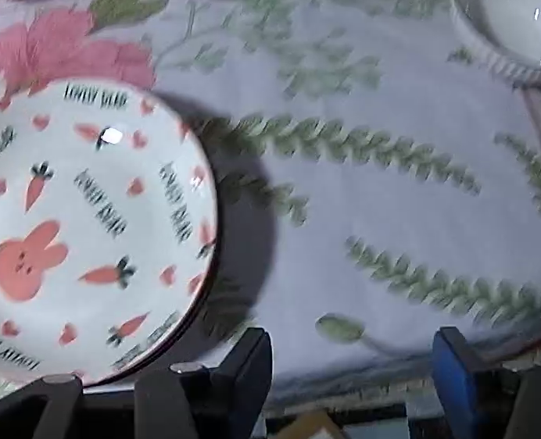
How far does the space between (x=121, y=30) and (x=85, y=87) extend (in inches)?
3.93

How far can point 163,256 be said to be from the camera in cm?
36.0

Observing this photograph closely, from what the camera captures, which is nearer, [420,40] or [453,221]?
[453,221]

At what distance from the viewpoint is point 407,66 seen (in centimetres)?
44.9

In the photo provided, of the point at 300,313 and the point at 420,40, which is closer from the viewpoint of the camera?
the point at 300,313

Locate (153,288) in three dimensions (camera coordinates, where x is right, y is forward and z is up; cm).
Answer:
(-7.2, 35.2, -4.2)

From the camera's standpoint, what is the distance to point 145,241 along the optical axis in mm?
364

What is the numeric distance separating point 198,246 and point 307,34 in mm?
210

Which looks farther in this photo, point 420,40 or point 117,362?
point 420,40

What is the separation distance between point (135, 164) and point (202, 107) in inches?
2.99

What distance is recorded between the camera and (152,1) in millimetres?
464

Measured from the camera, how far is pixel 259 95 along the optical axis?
433 millimetres

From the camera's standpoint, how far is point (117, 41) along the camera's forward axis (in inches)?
17.63

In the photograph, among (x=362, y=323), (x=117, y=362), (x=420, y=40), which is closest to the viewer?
(x=117, y=362)

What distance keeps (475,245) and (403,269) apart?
0.189 ft

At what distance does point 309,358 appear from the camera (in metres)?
0.366

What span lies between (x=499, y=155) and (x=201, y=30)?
0.257 metres

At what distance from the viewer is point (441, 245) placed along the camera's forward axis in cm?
39.4

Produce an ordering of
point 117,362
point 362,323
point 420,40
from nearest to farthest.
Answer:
point 117,362 < point 362,323 < point 420,40

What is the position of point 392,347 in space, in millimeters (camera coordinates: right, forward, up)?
(78, 369, -84)

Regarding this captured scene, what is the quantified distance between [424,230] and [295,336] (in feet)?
0.384

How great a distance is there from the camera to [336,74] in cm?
44.2

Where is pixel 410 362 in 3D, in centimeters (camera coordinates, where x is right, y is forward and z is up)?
(9.3, 38.0, -9.8)
